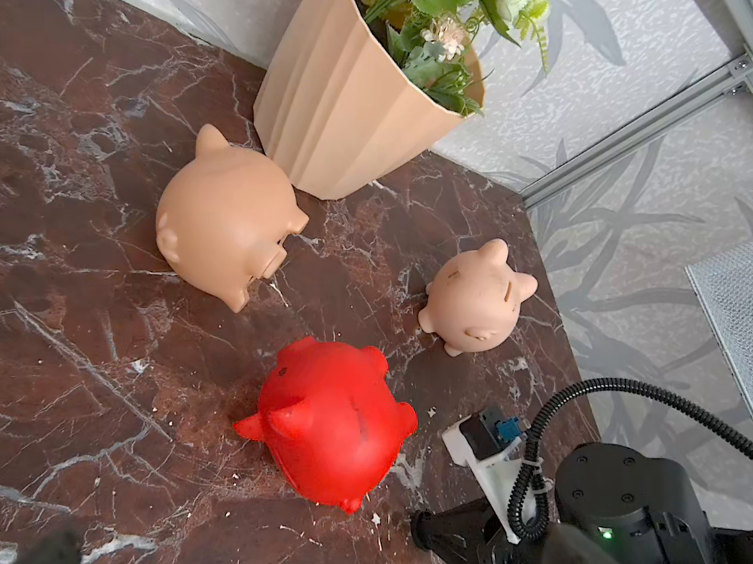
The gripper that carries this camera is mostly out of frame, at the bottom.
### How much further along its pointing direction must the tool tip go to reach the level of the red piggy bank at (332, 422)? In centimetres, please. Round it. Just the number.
19

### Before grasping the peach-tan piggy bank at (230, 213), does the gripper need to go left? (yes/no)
Yes

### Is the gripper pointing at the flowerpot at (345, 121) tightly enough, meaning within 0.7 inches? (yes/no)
No

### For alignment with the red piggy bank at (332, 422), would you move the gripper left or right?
right

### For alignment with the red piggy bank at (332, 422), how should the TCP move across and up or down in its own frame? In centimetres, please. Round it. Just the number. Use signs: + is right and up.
[2, -13]

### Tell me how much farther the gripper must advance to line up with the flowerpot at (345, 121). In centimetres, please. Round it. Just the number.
39

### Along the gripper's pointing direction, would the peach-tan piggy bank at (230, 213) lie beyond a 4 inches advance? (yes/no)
Yes

